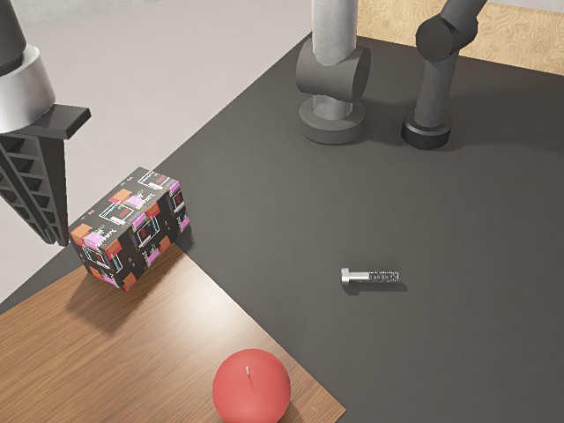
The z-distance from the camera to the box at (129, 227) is 0.538 meters.
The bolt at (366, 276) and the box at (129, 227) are 0.287 meters apart.
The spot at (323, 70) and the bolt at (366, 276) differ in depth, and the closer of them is the bolt at (366, 276).
